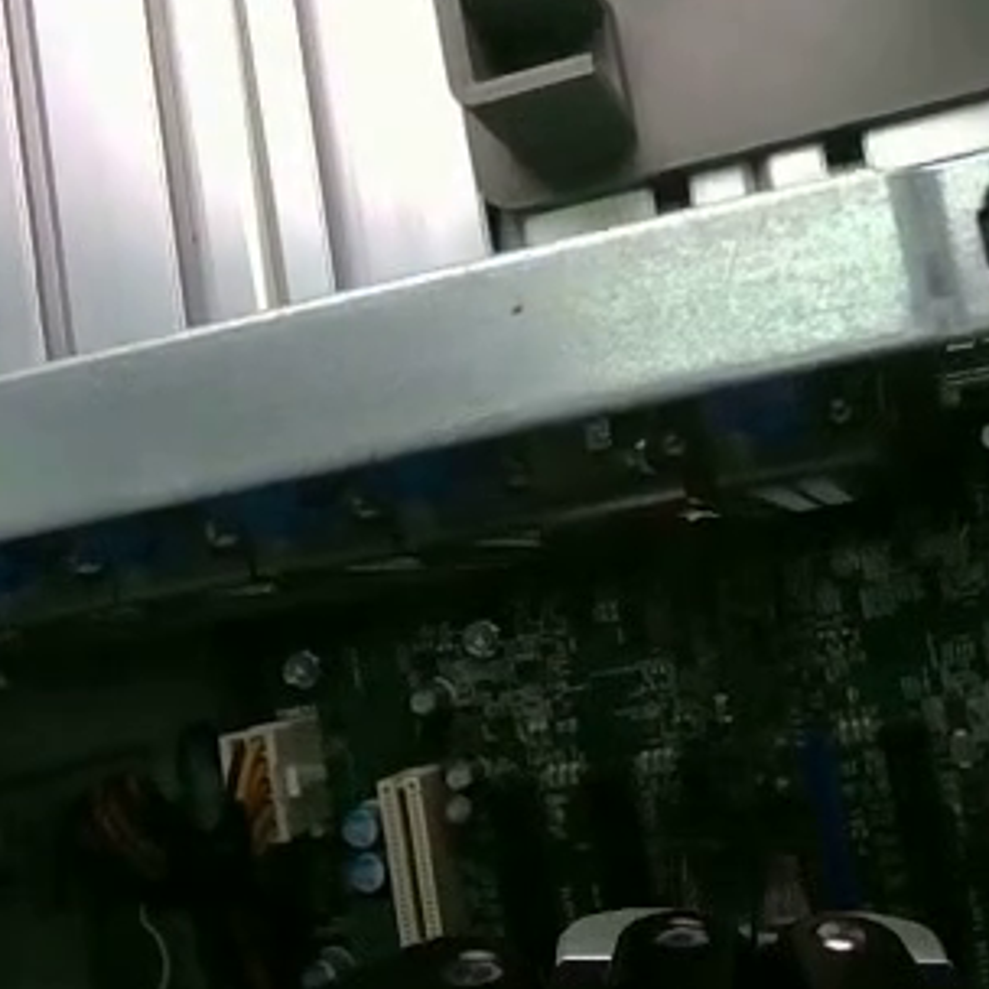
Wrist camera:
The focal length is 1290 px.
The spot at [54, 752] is 8.0cm above the table.
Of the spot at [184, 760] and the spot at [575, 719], the spot at [184, 760] is higher.
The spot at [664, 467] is 12.7cm above the table.
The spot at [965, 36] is 0.0cm above the table.
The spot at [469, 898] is 1.9cm above the table.
